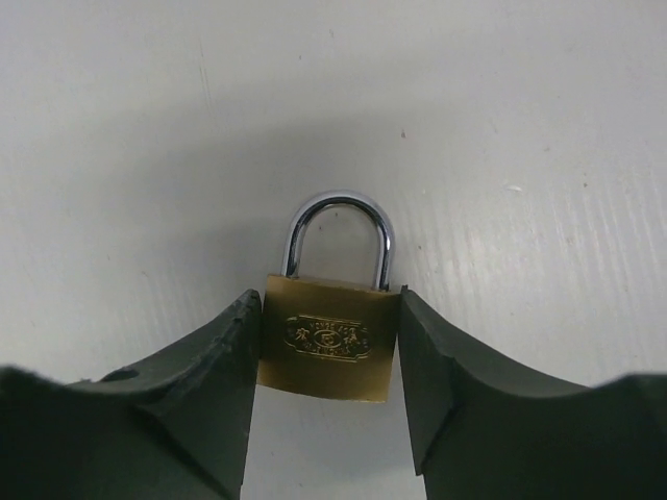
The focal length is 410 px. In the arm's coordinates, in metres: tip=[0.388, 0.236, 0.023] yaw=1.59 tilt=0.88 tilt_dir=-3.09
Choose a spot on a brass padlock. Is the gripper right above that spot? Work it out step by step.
Brass padlock: pixel (329, 330)
Going straight down, the gripper lands at: (331, 300)
Gap right in the image: about 0.001 m
Gap up in the image: about -0.009 m
Image right, in the arm's axes = (cos(yaw), sin(yaw)) = (cos(1.59), sin(1.59)) = (-0.019, 1.000)
Image up, in the arm's axes = (-sin(yaw), cos(yaw)) = (-1.000, -0.019)
Move = gap right * image right + gap up * image up = 0.001 * (-0.019, 1.000) + (-0.009) * (-1.000, -0.019) = (0.009, 0.001) m
Goal = tip + move = (0.388, 0.236) + (0.009, 0.001) = (0.397, 0.237) m
Length of the move = sqrt(0.009^2 + 0.001^2) = 0.009 m
Lined up (within 0.02 m)? 0.009 < 0.02, so yes
